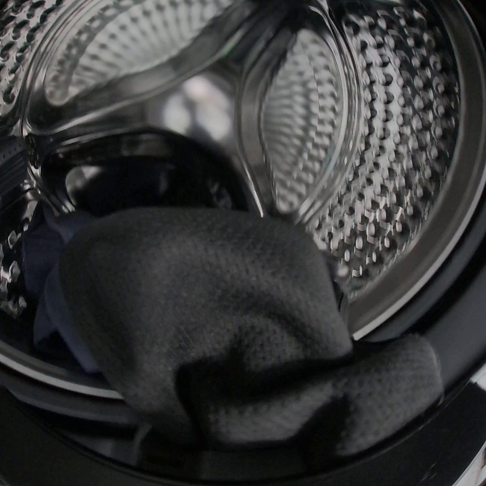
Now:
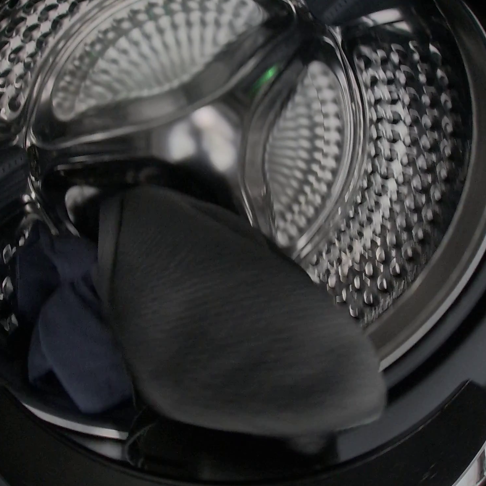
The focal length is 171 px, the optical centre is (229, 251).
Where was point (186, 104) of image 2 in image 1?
[177, 75]
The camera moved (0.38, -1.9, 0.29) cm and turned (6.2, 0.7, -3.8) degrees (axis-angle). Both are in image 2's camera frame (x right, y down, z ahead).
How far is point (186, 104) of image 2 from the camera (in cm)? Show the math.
Same point in image 1: (177, 75)
Lens distortion: too large to triangulate
Depth by eye ~ 13.6 cm
